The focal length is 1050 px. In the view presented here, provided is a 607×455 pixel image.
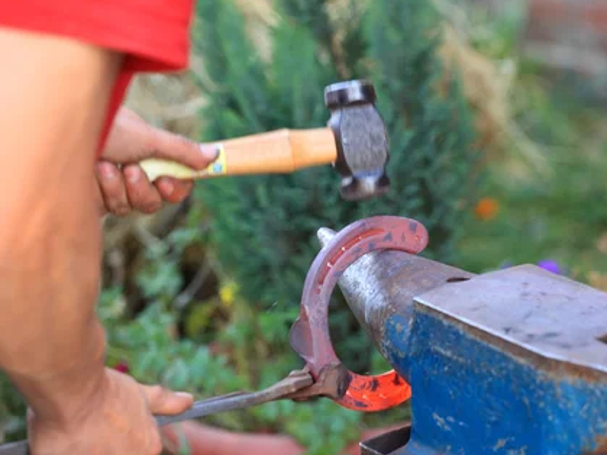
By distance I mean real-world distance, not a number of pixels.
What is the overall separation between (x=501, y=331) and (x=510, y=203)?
3433 millimetres

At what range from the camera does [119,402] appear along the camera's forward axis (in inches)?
56.2

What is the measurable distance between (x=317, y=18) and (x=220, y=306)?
37.1 inches

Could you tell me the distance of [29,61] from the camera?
1.02 meters

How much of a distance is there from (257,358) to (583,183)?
2370 millimetres

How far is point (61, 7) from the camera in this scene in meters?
1.02

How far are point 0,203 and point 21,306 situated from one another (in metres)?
0.13

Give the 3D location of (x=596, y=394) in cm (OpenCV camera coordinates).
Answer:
(32, 18, 114)

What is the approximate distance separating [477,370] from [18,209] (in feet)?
1.86

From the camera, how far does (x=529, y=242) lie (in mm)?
4165

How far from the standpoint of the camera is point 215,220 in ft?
8.73

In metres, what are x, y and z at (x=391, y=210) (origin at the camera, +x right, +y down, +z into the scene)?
(0.21, -0.04, 2.44)

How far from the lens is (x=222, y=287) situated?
2883 mm

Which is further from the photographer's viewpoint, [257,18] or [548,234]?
[548,234]

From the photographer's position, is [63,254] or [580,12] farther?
[580,12]

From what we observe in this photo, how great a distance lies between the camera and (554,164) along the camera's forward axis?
15.6 ft

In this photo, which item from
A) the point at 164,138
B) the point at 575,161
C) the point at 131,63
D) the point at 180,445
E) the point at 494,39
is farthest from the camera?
the point at 575,161

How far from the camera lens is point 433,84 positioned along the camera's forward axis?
2697 mm

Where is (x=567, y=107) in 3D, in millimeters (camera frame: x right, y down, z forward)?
(1354, -614, 5354)

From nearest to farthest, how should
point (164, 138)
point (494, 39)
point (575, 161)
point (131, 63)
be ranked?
point (131, 63), point (164, 138), point (494, 39), point (575, 161)

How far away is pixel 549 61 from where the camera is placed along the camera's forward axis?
5644 mm

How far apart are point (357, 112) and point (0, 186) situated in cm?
68
